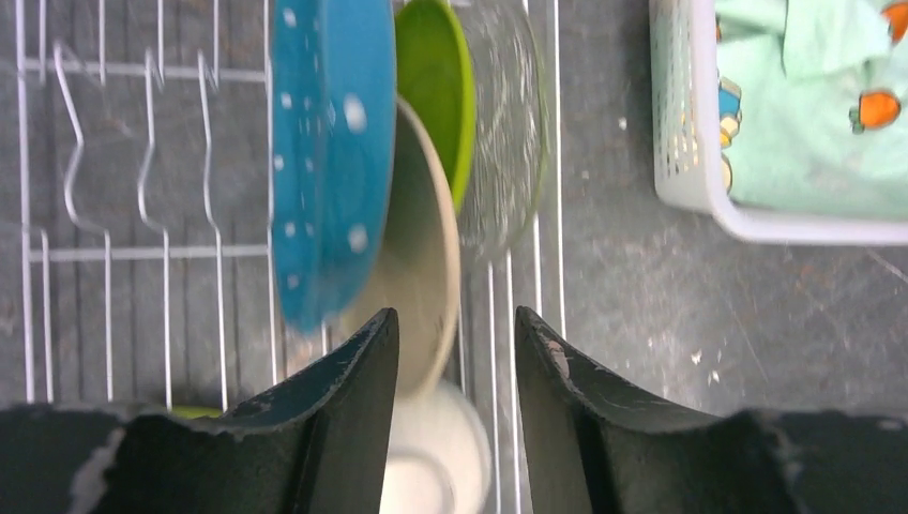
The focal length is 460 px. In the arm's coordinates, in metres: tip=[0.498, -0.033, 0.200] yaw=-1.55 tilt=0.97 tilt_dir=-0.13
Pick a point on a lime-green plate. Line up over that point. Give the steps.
Lime-green plate: pixel (436, 88)
Spot straight below the gripper: (439, 311)
Error right in the image ~ 0.004 m
Error up in the image ~ 0.102 m
Image right, in the arm's axes = (cos(yaw), sin(yaw)) = (cos(-1.55), sin(-1.55)) = (0.021, -1.000)
Image up, in the arm's axes = (-sin(yaw), cos(yaw)) = (1.000, 0.021)
Move = error right * image right + error up * image up = 0.004 * (0.021, -1.000) + 0.102 * (1.000, 0.021) = (0.102, -0.002) m
Target = tip + move = (0.498, -0.033) + (0.102, -0.002) = (0.600, -0.035) m
Length of the move = sqrt(0.102**2 + (-0.002)**2) = 0.102 m
Lined up to begin with (within 0.02 m)? 0.102 >= 0.02, so no
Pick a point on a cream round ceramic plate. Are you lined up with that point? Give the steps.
Cream round ceramic plate: pixel (439, 454)
Spot straight below the gripper: (439, 311)
Error right in the image ~ 0.012 m
Error up in the image ~ -0.079 m
Image right, in the arm's axes = (cos(yaw), sin(yaw)) = (cos(-1.55), sin(-1.55)) = (0.021, -1.000)
Image up, in the arm's axes = (-sin(yaw), cos(yaw)) = (1.000, 0.021)
Move = error right * image right + error up * image up = 0.012 * (0.021, -1.000) + (-0.079) * (1.000, 0.021) = (-0.079, -0.014) m
Target = tip + move = (0.498, -0.033) + (-0.079, -0.014) = (0.419, -0.047) m
Length of the move = sqrt((-0.079)**2 + (-0.014)**2) = 0.080 m
Lined up (within 0.02 m)? 0.080 >= 0.02, so no
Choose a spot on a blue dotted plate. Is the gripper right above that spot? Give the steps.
Blue dotted plate: pixel (332, 45)
Spot straight below the gripper: (439, 311)
Error right in the image ~ -0.038 m
Error up in the image ~ 0.080 m
Image right, in the arm's axes = (cos(yaw), sin(yaw)) = (cos(-1.55), sin(-1.55)) = (0.021, -1.000)
Image up, in the arm's axes = (-sin(yaw), cos(yaw)) = (1.000, 0.021)
Move = error right * image right + error up * image up = -0.038 * (0.021, -1.000) + 0.080 * (1.000, 0.021) = (0.079, 0.040) m
Target = tip + move = (0.498, -0.033) + (0.079, 0.040) = (0.577, 0.007) m
Length of the move = sqrt(0.079**2 + 0.040**2) = 0.089 m
Lined up (within 0.02 m)? 0.089 >= 0.02, so no
